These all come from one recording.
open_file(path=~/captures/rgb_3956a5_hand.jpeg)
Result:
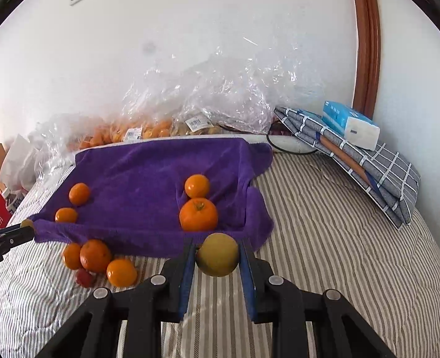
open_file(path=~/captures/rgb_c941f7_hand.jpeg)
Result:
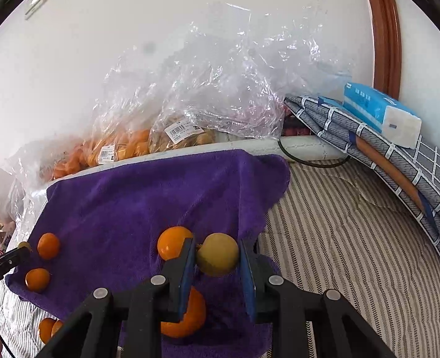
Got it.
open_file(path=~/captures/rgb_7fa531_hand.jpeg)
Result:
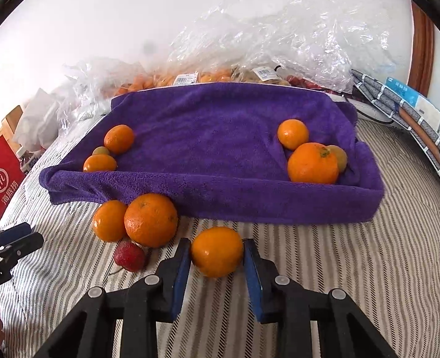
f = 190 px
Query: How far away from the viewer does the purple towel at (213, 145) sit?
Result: 211 millimeters
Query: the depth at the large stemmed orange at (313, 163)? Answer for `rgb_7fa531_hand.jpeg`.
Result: 131 millimeters
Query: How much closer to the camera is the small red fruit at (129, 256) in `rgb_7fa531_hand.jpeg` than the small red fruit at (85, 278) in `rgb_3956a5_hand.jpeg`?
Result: 40 millimeters
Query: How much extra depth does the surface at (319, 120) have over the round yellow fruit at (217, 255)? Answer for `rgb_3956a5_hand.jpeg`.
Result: 241 millimeters
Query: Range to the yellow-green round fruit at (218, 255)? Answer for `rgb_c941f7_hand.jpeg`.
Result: 106 millimeters
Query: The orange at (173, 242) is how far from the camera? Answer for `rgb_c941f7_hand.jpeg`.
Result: 150 millimeters
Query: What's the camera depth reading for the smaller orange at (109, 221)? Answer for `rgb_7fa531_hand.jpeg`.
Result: 127 millimeters
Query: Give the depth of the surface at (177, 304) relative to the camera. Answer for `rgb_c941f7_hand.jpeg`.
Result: 63 millimeters
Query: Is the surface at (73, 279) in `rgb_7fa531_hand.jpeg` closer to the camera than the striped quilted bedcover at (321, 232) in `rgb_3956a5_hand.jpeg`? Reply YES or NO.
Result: YES
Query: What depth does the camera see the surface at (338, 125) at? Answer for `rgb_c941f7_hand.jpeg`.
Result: 197 millimeters
